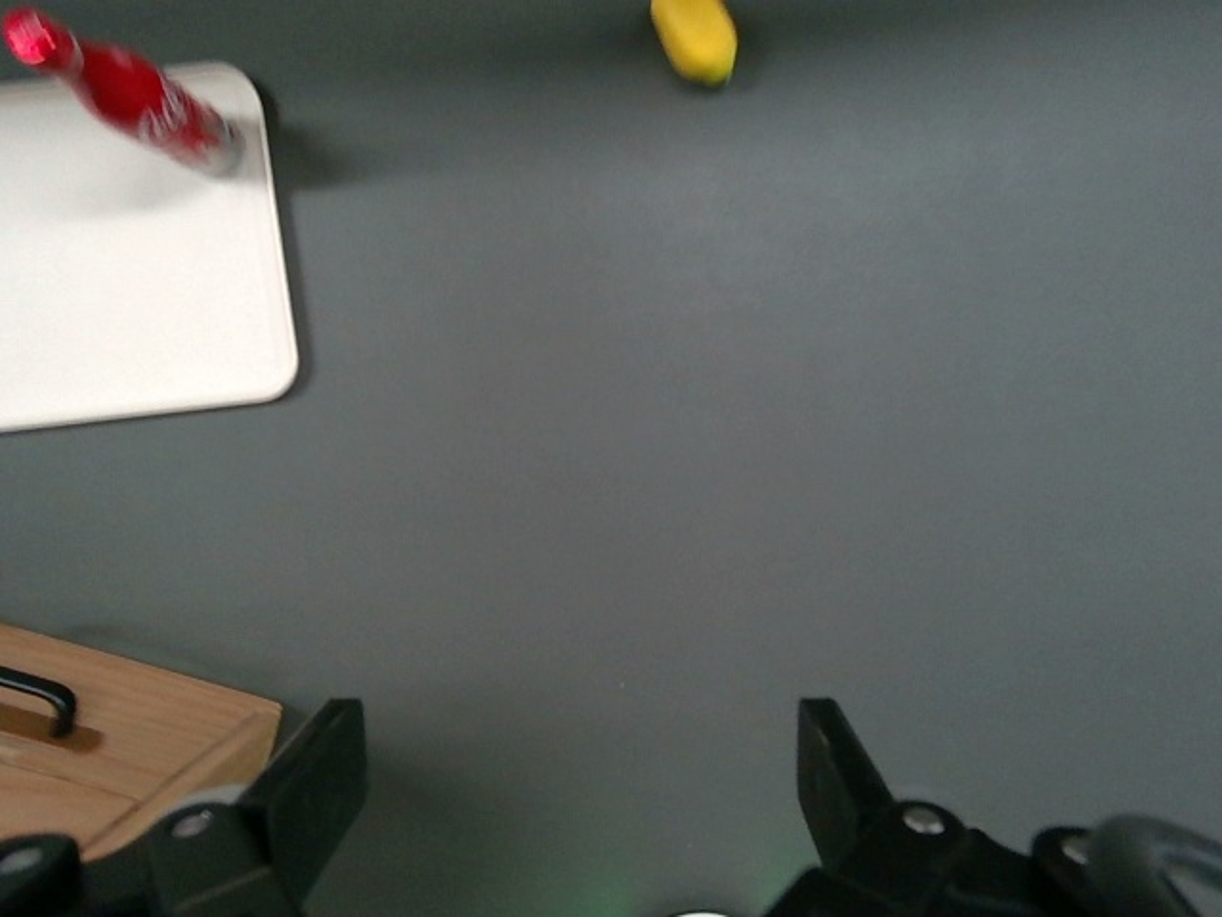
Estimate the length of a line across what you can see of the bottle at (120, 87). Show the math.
True size ≈ 4.9 cm
Opposite edges: (101, 121), (139, 55)
Size in pixels = sqrt((139 - 101)^2 + (121 - 55)^2) = 76 px
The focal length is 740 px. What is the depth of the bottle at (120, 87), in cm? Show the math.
Distance = focal length * true size / size in pixels = 740 * 4.9 / 76 = 47.7 cm
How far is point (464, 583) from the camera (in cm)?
61.4
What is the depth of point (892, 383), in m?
0.61
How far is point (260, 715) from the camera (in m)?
0.59
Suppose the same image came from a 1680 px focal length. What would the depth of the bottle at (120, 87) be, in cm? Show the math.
Distance = focal length * true size / size in pixels = 1680 * 4.9 / 76 = 108.3 cm
